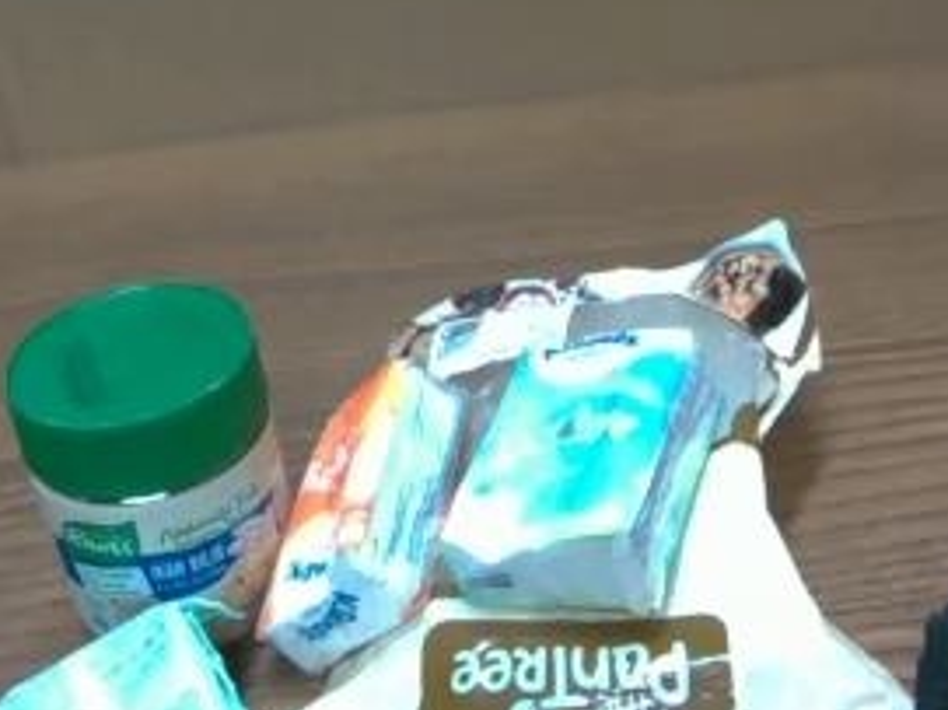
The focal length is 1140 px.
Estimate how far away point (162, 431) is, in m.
0.27
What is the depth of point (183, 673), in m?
0.26
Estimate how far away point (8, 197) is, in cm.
58.4
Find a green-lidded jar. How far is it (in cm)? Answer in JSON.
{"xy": [134, 372], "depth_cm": 28.6}
